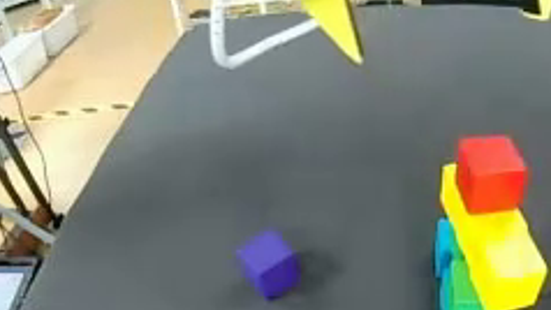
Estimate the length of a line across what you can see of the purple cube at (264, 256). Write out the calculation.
Physical size ≈ 4.6 cm
Endpoints: (250, 238), (289, 290)
Size in the image = √((289 − 250)² + (290 − 238)²) = 65 px
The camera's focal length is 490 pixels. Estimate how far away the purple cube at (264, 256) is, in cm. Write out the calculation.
Depth = focal length × physical size / size in the image = 490 × 4.6 / 65 = 34.7 cm
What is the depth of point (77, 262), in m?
0.382
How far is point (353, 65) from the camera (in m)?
0.568
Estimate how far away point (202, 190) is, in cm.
43.2
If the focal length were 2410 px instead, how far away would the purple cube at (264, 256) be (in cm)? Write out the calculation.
Depth = focal length × physical size / size in the image = 2410 × 4.6 / 65 = 170.6 cm
